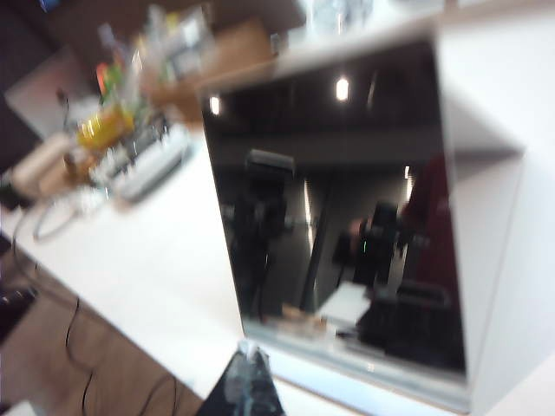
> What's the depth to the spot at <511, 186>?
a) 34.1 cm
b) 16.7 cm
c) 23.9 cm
a)
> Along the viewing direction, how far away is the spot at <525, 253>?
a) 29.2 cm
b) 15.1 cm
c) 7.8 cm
a)
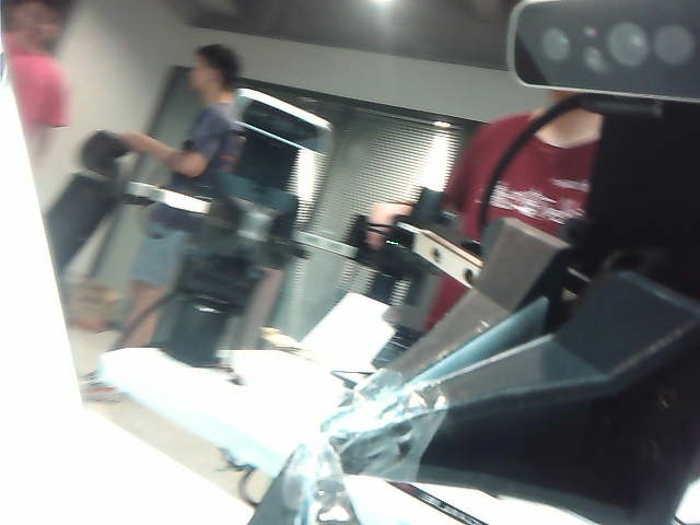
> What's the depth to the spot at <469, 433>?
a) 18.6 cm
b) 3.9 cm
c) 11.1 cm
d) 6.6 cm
c)
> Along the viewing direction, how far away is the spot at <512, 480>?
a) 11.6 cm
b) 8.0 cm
a)
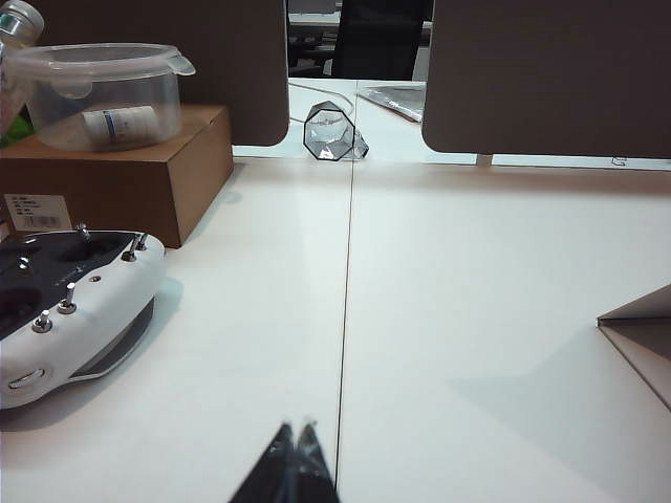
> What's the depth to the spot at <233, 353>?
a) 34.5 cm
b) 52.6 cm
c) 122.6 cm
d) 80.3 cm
a)
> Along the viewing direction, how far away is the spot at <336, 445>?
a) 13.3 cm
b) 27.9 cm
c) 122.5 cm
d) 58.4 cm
b)
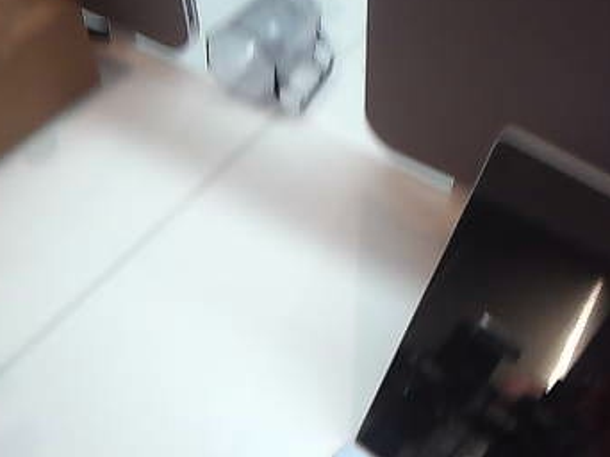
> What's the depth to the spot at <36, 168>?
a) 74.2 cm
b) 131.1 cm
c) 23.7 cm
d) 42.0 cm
a)
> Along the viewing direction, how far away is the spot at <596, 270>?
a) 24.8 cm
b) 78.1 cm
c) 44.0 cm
c)
